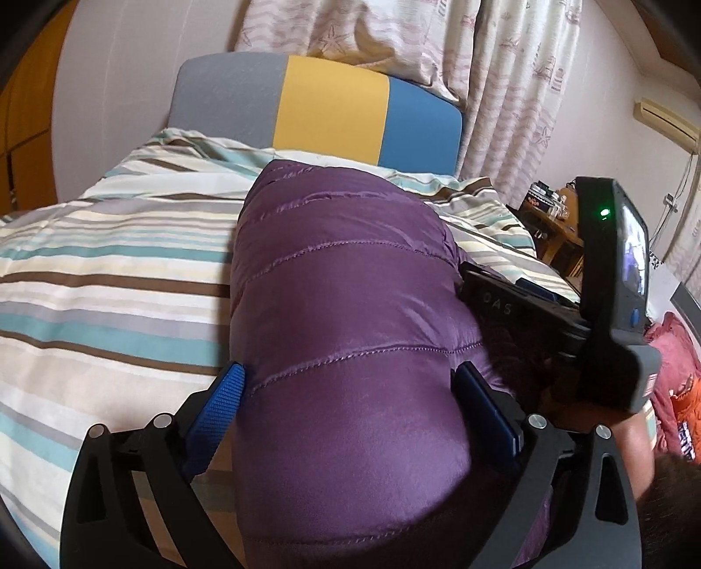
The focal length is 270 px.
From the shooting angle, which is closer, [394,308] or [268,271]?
[394,308]

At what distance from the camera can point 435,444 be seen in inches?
3.03

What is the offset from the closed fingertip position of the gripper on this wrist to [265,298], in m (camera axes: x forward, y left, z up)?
(0.003, 0.043, 0.032)

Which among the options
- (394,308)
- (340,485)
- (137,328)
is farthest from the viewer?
(137,328)

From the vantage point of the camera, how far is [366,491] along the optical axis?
0.217ft

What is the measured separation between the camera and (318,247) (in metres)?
0.143

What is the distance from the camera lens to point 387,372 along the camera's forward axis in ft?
0.315

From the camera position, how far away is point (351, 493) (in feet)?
0.217

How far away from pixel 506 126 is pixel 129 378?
1.501m

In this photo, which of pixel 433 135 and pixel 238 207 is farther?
pixel 433 135

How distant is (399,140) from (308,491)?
3.414 feet

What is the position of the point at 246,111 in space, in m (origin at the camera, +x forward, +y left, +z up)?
(0.673, 0.332, 0.576)

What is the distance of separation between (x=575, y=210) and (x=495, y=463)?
6.798 feet

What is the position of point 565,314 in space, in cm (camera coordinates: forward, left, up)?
(10.3, -10.6, -1.1)

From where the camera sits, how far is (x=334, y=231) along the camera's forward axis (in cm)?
15.0

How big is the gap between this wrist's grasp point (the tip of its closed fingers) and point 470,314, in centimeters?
7.3

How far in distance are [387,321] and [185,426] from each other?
0.087 m

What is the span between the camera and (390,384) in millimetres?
92

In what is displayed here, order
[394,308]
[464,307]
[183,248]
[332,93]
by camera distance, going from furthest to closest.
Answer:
[332,93] → [183,248] → [464,307] → [394,308]

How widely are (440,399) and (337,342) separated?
46 mm

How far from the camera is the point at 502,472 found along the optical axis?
0.202 feet

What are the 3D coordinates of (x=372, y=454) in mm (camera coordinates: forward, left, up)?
(74, -7, -51)

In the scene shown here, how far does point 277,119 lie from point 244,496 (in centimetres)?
92.2

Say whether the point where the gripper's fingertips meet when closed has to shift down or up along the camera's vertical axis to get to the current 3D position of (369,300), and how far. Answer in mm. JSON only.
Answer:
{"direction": "up", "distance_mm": 31}

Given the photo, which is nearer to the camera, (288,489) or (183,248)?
(288,489)

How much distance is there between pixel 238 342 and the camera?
132 millimetres

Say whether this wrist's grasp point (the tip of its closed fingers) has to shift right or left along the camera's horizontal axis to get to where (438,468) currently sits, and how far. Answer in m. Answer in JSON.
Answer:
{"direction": "right", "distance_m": 0.029}
